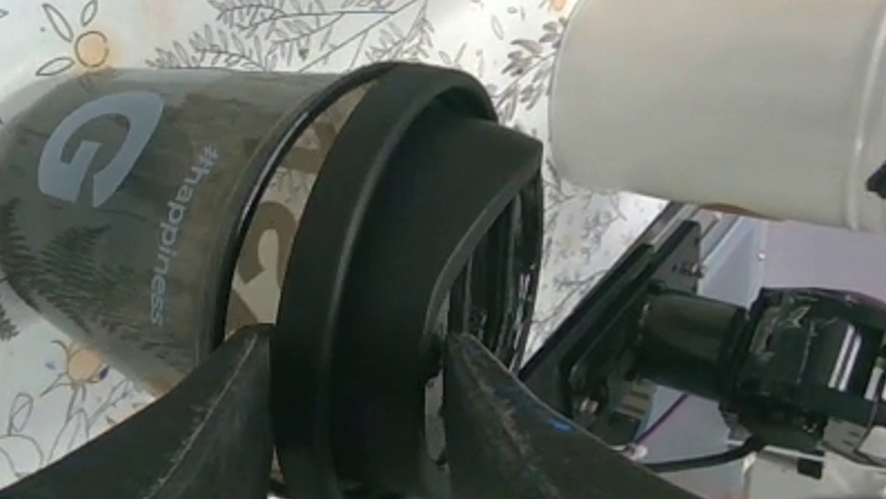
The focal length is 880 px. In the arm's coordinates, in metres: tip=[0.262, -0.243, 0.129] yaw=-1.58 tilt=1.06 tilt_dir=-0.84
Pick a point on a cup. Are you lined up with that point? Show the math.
Cup: pixel (746, 96)
Going straight down, the gripper lands at: (357, 349)
Gap right in the image ~ 0.281 m
Gap up in the image ~ 0.025 m
Image right, in the arm's axes = (cos(yaw), sin(yaw)) = (cos(-1.58), sin(-1.58)) = (-0.009, -1.000)
Image up, in the arm's axes = (-sin(yaw), cos(yaw)) = (1.000, -0.009)
Move = gap right * image right + gap up * image up = 0.281 * (-0.009, -1.000) + 0.025 * (1.000, -0.009) = (0.022, -0.281) m
Target = tip + move = (0.262, -0.243) + (0.022, -0.281) = (0.284, -0.524) m
Distance to move = sqrt(0.022**2 + (-0.281)**2) = 0.282 m
Lined up (within 0.02 m)? 0.282 >= 0.02, so no
